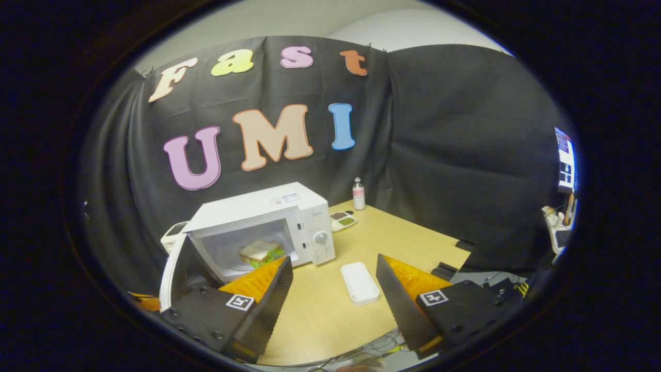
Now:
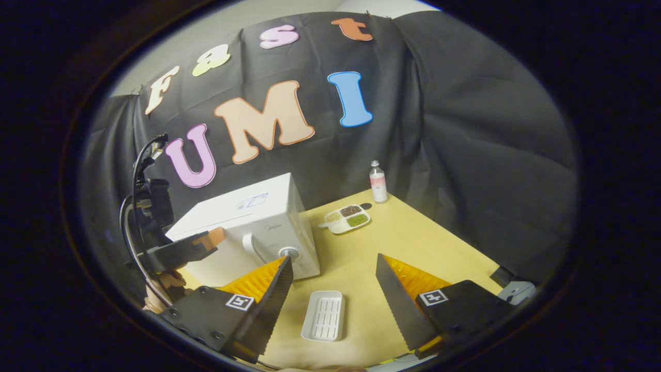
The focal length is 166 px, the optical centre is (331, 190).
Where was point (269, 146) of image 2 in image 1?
[276, 159]
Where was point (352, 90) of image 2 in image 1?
[344, 120]
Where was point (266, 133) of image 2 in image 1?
[275, 146]
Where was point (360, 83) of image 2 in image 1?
[350, 115]
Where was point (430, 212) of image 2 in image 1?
hidden
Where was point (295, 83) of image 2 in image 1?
[305, 108]
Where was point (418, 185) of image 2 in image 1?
[382, 199]
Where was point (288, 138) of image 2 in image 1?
[292, 154]
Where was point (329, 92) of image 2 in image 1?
[327, 118]
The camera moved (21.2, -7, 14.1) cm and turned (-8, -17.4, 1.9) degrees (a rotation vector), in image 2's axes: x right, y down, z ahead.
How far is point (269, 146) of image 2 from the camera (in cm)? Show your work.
In image 1: (276, 159)
Lens distortion: too large to triangulate
Estimated depth ≈ 62.2 cm
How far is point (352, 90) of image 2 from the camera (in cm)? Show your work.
In image 1: (344, 120)
Lens distortion: too large to triangulate
Estimated depth ≈ 60.7 cm
